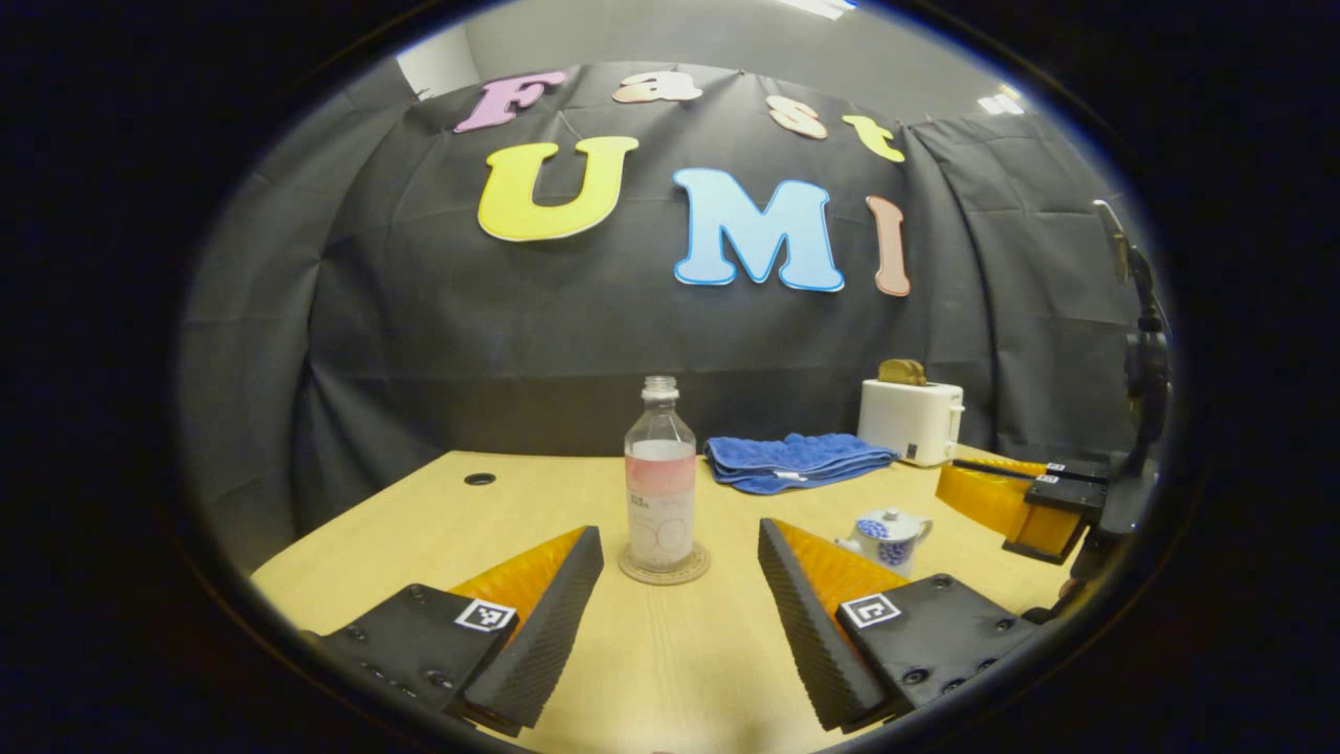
**Question:** What width must the gripper clear to close on the bottle?
Options: 5.8 centimetres | 3.0 centimetres
**Answer:** 5.8 centimetres

**Question:** Depth to the blue towel, please.
Options: 11.6 centimetres | 24.3 centimetres | 50.8 centimetres
**Answer:** 50.8 centimetres

**Question:** Given the bottle and the white toaster, return the one closer to the camera.
Options: the bottle | the white toaster
**Answer:** the bottle

